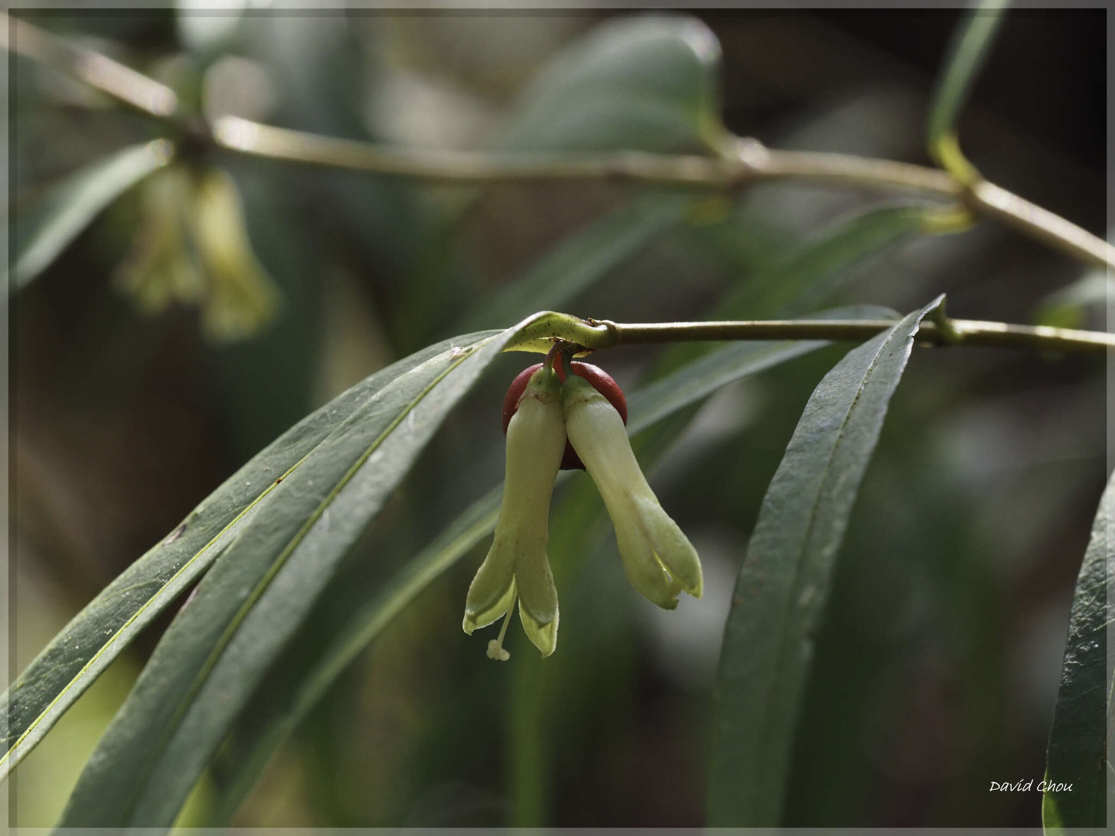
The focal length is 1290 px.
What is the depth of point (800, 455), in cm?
6.5
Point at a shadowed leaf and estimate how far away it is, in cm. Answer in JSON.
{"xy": [793, 578], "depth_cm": 6.2}
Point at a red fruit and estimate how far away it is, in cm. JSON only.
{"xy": [580, 372], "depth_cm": 7.0}
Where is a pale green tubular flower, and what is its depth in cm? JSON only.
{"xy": [523, 524], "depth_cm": 6.8}
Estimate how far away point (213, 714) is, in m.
0.057
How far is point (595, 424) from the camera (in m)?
0.068
